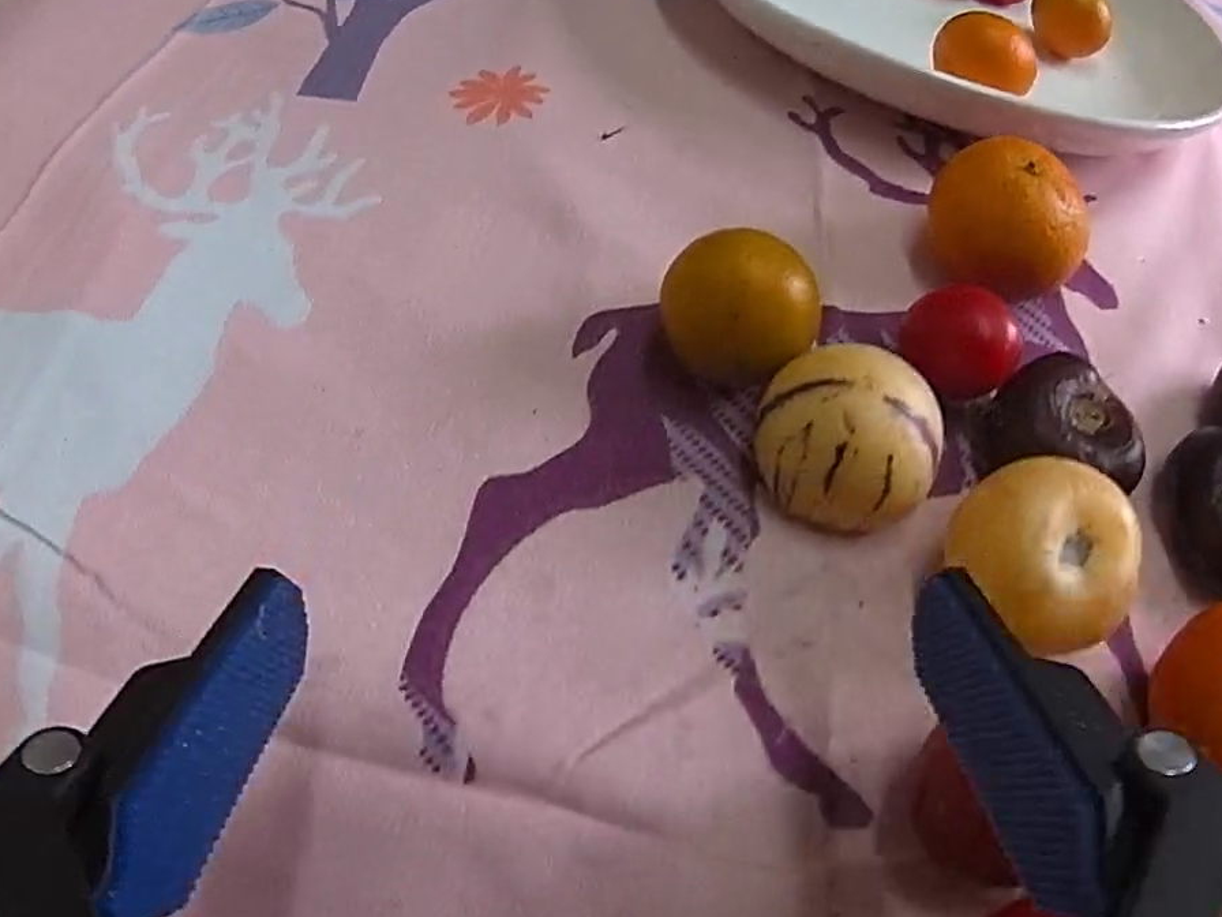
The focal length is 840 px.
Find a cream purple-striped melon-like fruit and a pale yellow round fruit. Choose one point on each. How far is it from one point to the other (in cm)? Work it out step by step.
Cream purple-striped melon-like fruit: pixel (846, 435), depth ≈ 16.1 cm
Pale yellow round fruit: pixel (1044, 551), depth ≈ 14.2 cm
Gap across the image ≈ 4.2 cm
Depth gap = 16.1 − 14.2 = 1.9 cm
Straight-line distance = √(gap across the image² + depth gap²) = √(4.2² + 1.9²) = 4.6 cm
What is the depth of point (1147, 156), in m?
0.27
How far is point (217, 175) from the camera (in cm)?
24.4
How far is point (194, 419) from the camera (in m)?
0.19
